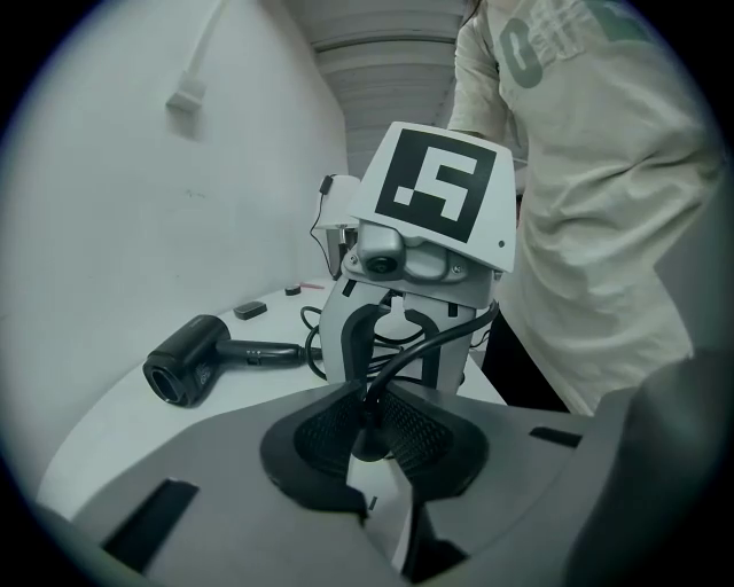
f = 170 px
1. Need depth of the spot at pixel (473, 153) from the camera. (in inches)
3.1
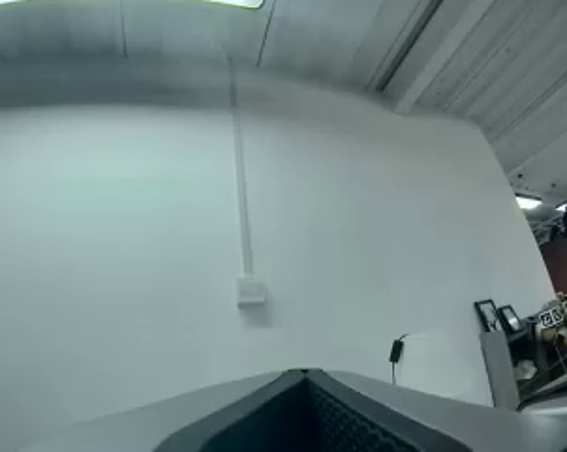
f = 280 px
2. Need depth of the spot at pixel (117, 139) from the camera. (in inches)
40.6
